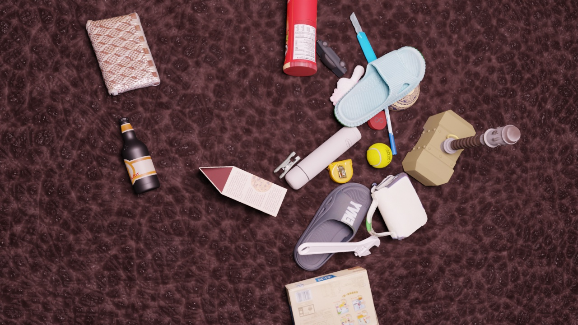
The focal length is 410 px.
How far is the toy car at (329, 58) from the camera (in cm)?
108.8
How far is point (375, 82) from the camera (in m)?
1.006
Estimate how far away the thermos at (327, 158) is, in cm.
106.3
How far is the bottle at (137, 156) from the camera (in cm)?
97.9
